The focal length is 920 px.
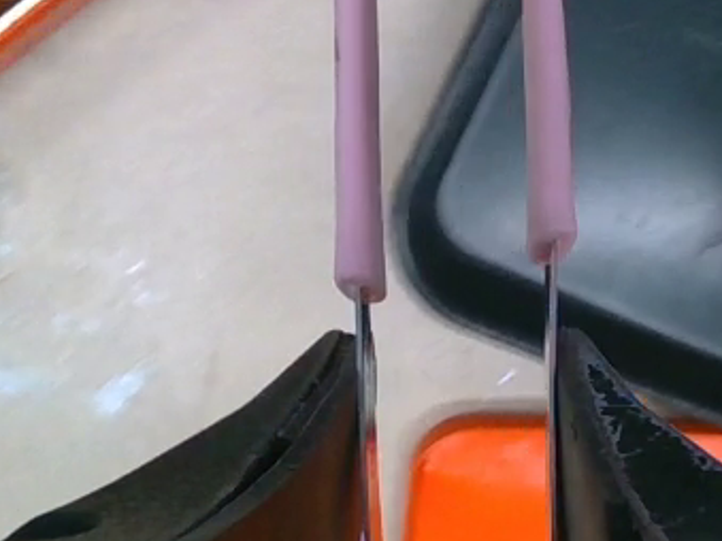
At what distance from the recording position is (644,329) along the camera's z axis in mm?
319

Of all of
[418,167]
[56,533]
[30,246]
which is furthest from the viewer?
[30,246]

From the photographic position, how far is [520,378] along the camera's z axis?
1.088ft

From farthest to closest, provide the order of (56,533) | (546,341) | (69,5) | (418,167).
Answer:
(546,341) > (418,167) > (69,5) > (56,533)

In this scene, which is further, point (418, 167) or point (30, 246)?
point (30, 246)

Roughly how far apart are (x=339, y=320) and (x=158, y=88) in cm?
9.8

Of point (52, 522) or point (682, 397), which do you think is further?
point (682, 397)

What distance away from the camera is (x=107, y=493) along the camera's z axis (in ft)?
0.293

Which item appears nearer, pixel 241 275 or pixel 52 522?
pixel 52 522

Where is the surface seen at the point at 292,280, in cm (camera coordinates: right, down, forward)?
(-2.2, 0.3, 31.9)

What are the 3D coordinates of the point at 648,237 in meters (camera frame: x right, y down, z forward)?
(0.099, -0.011, 0.304)

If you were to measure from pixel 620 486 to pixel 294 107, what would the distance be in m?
0.226

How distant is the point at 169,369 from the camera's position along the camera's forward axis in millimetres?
336

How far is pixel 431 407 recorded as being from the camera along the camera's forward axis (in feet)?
1.110

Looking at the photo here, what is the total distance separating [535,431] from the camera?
13.16 inches

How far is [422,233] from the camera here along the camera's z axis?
295mm

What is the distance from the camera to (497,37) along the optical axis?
26.9 centimetres

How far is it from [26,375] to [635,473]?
290 mm

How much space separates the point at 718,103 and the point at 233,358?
0.187m

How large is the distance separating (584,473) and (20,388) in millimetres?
289

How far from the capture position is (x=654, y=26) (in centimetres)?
27.3

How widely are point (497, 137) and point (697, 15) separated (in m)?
0.074

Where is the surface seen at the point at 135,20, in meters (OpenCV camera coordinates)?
(-0.067, -0.076, 0.283)
